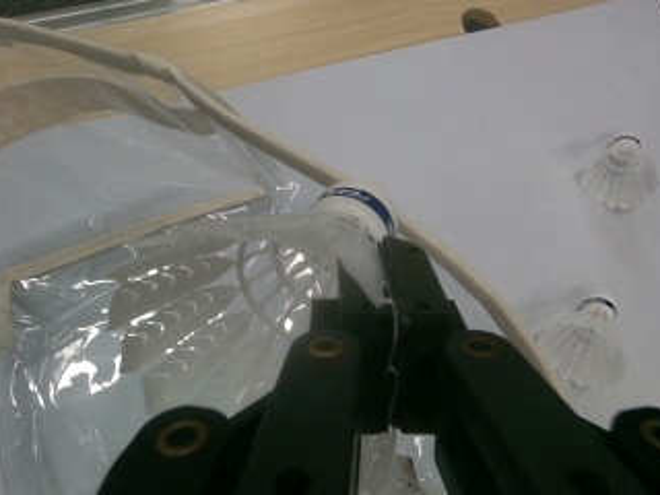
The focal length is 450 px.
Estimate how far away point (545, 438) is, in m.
0.052
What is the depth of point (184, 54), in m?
0.388
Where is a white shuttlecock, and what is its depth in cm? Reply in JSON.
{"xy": [617, 180], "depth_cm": 44.4}
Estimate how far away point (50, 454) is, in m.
0.280
